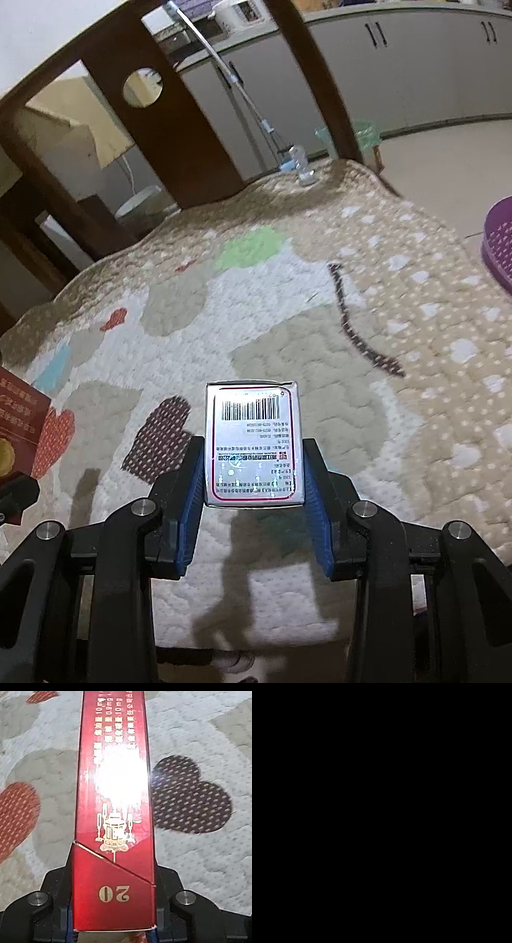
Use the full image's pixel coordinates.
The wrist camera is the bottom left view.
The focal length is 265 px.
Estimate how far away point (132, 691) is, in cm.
9.1
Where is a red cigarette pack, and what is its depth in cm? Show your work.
Position in the image: (113, 803)
Edge pixels: (75, 804), (151, 804)
Size in pixels = 151 − 75 = 76 px
Physical size ≈ 2.2 cm
Distance = focal length × physical size / size in pixels = 265 × 2.2 / 76 = 7.7 cm
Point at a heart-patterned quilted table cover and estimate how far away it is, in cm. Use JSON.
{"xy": [11, 734], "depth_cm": 28.7}
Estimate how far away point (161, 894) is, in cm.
8.0
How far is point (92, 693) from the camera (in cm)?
9.1
